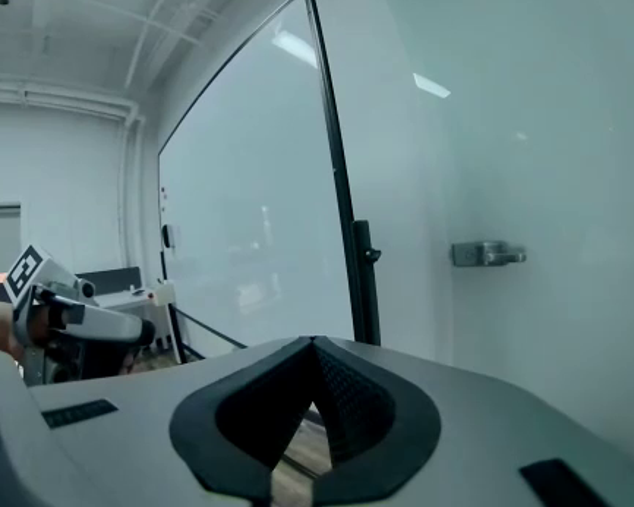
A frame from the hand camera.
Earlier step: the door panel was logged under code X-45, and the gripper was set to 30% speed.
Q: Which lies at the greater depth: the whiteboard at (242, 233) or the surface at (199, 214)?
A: surface at (199, 214)
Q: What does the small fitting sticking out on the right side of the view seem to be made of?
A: It seems to be made of metal.
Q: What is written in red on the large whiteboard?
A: Nothing; the board looks blank.
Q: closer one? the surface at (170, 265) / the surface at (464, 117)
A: surface at (464, 117)
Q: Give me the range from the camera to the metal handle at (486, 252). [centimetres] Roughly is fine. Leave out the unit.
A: 56
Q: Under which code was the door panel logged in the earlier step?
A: The door panel was logged under code X-45.
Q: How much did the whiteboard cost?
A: Can't tell from the photo.
